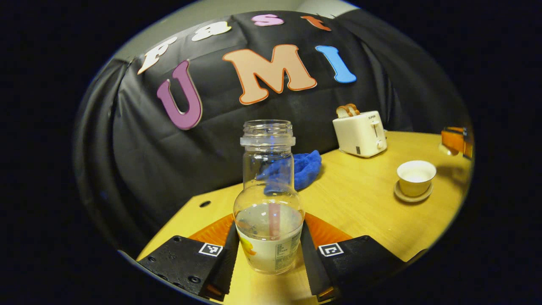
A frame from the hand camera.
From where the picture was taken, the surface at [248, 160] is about 94 mm away.
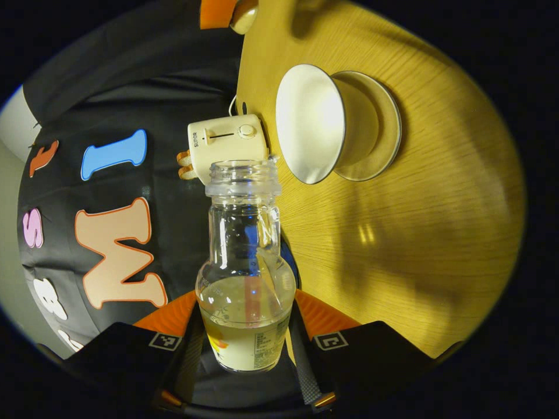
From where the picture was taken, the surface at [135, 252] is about 375 mm away.
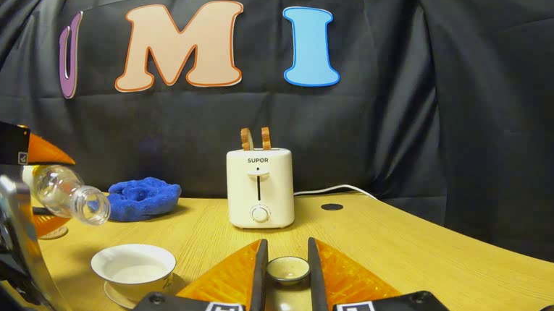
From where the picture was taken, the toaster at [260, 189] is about 440 mm away.
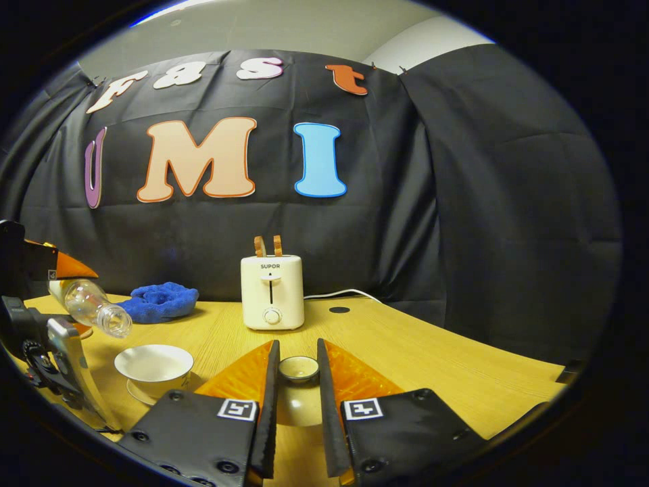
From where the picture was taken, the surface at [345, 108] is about 728 mm away.
